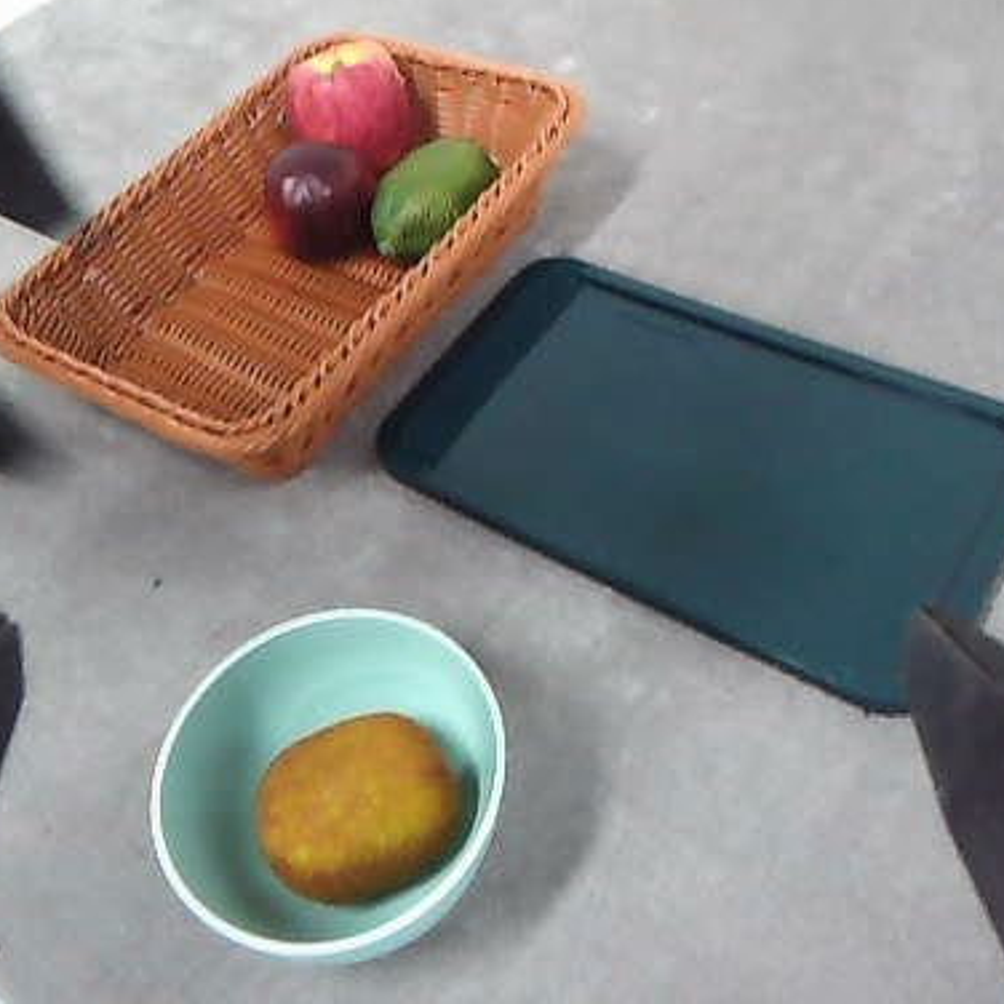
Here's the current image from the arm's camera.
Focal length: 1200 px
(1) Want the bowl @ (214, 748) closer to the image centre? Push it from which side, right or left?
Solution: Left
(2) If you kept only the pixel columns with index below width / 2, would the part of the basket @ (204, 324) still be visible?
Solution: Yes
